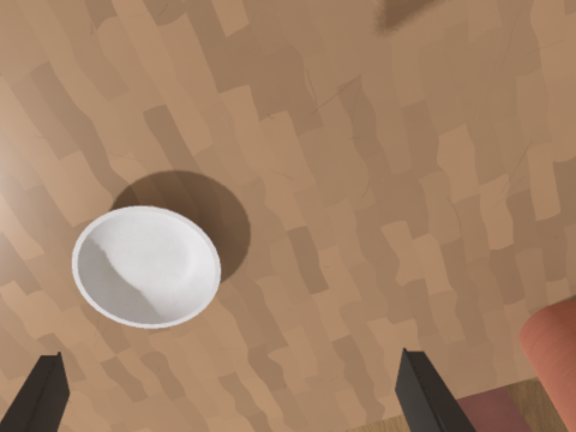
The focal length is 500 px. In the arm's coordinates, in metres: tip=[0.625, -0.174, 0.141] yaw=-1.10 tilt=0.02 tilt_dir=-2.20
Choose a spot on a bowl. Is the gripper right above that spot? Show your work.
Bowl: at (145, 267)
Going straight down, the gripper lands at: (226, 181)
Error right in the image ≈ -0.049 m
Error up in the image ≈ -0.052 m
Image right, in the arm's axes = (cos(yaw), sin(yaw)) = (cos(-1.10), sin(-1.10)) = (0.454, -0.891)
Image up, in the arm's axes = (-sin(yaw), cos(yaw)) = (0.891, 0.454)
Move = error right × image right + error up × image up = -0.049 × (0.454, -0.891) + (-0.052) × (0.891, 0.454) = (-0.069, 0.020) m
New position = tip + move = (0.625, -0.174) + (-0.069, 0.020) = (0.556, -0.154) m
Distance to move = √((-0.069)² + 0.020²) = 0.072 m
Lined up (within 0.02 m)? 0.072 ≥ 0.02, so no
